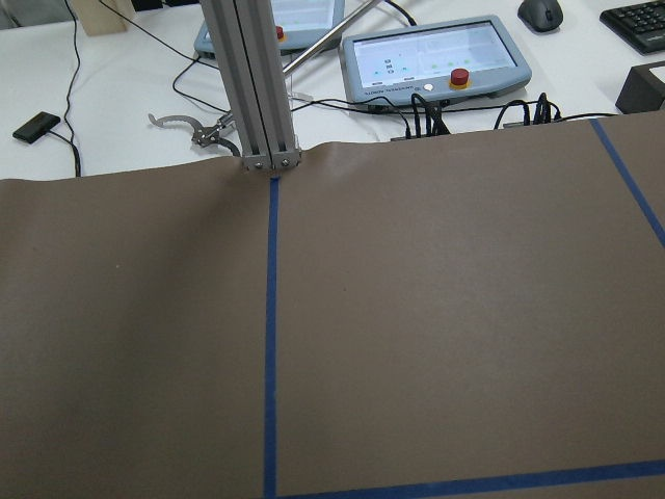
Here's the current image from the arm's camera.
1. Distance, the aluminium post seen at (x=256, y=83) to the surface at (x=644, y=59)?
Approximately 72.6 cm.
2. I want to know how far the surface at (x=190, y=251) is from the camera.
It's roughly 52.8 cm from the lens.
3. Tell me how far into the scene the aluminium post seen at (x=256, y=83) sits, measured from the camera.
Somewhere near 50.0 cm.
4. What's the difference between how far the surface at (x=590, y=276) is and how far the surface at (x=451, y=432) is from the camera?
About 7.7 cm further away.
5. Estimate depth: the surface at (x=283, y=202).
Looks like 56.0 cm.
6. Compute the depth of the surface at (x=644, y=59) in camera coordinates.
Close to 83.4 cm.
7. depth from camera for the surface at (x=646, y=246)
Roughly 47.9 cm.
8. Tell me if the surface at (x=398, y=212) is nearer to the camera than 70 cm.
Yes.
